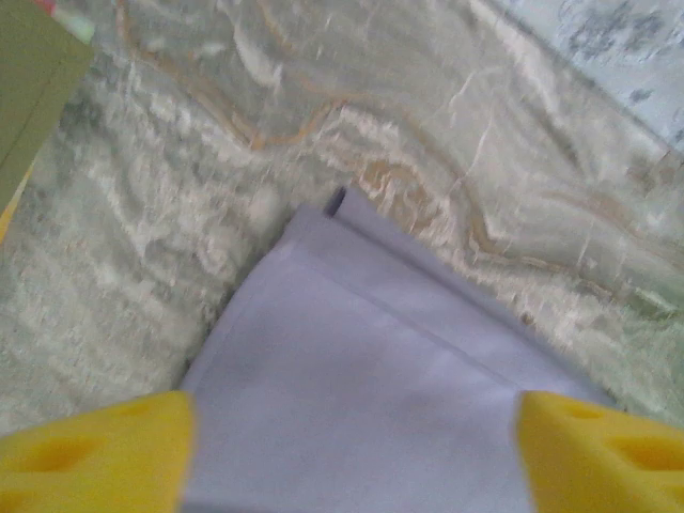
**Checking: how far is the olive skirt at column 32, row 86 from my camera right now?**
13.4 centimetres.

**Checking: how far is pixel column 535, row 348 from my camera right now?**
26.7 centimetres.

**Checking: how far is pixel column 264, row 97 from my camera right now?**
19.7 centimetres.

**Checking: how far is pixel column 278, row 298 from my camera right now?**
20.3 centimetres.

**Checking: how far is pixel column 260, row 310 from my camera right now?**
20.0 centimetres.

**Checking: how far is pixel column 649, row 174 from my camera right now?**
30.3 centimetres.

